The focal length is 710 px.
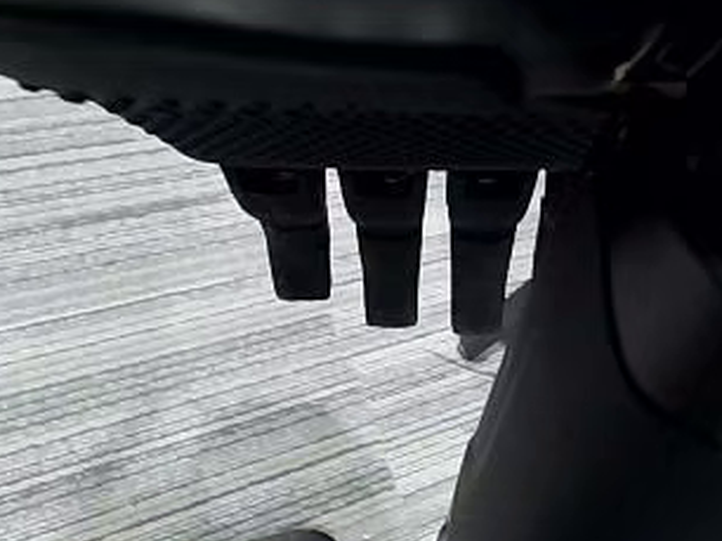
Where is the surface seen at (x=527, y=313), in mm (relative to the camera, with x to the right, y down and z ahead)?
(14, 4, 60)

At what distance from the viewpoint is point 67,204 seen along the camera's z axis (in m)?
0.581

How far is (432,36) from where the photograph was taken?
0.055 meters

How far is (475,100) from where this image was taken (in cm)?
6.4

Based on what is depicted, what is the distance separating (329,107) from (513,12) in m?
0.024

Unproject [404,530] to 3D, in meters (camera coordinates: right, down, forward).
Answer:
(0.035, 0.204, 0.555)

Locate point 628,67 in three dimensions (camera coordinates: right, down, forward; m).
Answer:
(0.021, -0.016, 0.056)

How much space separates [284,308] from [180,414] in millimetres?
111

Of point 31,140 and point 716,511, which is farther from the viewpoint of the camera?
point 31,140

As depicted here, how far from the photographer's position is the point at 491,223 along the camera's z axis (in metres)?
0.127

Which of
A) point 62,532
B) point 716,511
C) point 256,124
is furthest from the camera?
point 62,532

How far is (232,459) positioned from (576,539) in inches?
20.35

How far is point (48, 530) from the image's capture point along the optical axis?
0.519 metres

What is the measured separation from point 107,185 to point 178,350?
141mm

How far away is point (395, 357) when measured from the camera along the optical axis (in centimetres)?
59.3

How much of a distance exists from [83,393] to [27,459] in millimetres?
56

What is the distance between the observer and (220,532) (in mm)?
532

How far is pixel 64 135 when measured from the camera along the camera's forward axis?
1.952 feet

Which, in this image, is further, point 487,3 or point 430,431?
point 430,431

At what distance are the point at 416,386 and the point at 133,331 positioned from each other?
0.727 ft

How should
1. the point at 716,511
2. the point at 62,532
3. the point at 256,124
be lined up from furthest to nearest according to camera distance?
the point at 62,532 → the point at 256,124 → the point at 716,511

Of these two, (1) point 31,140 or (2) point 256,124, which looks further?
(1) point 31,140

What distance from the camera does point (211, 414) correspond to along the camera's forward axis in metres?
0.554
